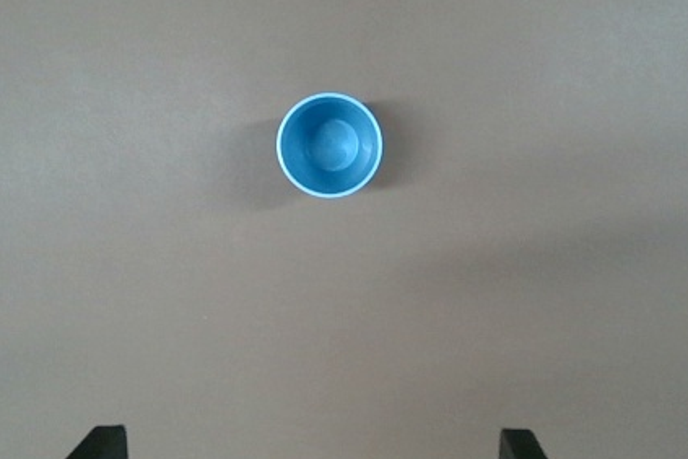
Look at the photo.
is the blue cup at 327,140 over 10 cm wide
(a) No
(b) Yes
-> (a)
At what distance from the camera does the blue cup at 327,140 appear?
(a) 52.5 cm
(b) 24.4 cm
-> (a)
